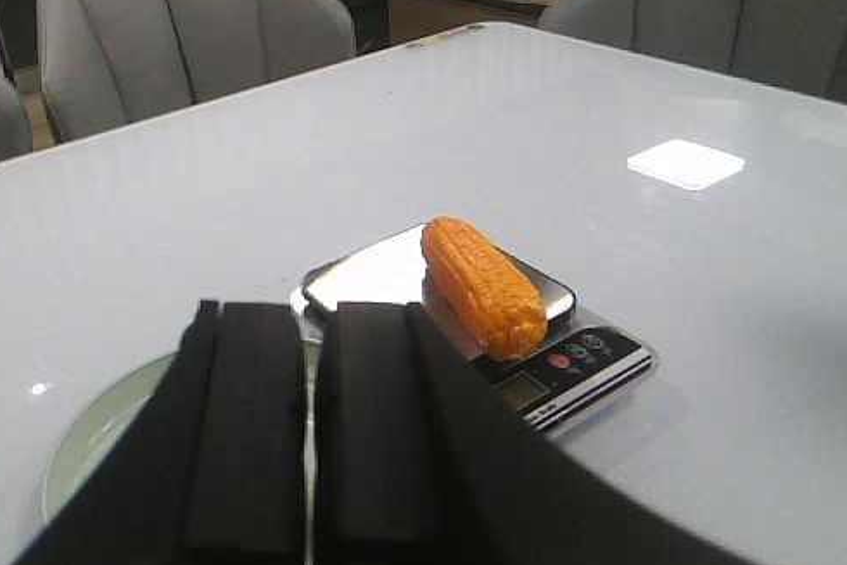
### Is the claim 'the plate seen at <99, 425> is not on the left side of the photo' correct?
no

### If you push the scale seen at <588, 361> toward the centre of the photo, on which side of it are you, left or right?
right

